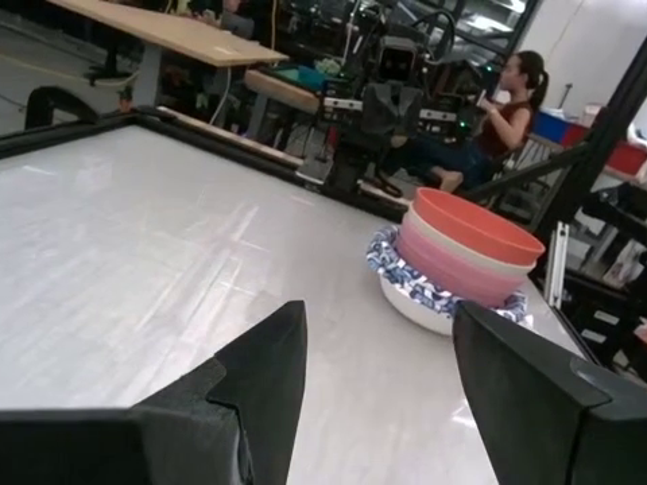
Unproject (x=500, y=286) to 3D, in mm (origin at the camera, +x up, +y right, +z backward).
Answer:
(-44, 180, -435)

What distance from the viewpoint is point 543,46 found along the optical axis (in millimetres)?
4336

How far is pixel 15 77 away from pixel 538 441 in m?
4.174

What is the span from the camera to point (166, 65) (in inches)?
81.41

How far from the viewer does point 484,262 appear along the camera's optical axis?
42.6cm

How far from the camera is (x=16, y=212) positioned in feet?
1.288

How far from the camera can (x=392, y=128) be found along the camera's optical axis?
0.549 meters

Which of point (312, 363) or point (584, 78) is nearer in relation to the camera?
point (312, 363)

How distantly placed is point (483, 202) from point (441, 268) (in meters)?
0.354

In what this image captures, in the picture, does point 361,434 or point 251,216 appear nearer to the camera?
point 361,434

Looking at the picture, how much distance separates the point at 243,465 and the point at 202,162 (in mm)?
697

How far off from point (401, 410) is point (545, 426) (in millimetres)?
285

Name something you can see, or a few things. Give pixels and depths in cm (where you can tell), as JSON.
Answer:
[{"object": "red bowl", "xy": [477, 221]}, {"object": "seated person", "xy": [514, 100], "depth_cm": 229.3}]

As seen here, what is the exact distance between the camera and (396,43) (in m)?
0.561

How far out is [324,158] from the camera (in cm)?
87.7

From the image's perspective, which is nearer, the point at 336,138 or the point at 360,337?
the point at 360,337

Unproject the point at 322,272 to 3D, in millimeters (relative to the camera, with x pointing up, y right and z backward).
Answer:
(-34, 0, -497)

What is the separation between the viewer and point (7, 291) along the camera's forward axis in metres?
0.301
